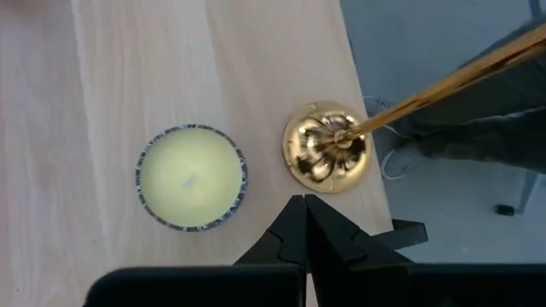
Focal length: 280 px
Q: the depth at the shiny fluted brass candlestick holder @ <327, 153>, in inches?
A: The depth is 7.4 inches.
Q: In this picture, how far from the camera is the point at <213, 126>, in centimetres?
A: 19.2 centimetres, roughly.
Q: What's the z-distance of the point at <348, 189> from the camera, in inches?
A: Roughly 7.8 inches.
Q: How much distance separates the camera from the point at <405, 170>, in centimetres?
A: It's about 118.1 centimetres away.
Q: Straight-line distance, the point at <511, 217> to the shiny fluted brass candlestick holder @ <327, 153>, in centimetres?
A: It comes to 155.7 centimetres.
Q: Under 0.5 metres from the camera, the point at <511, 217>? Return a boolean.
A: false
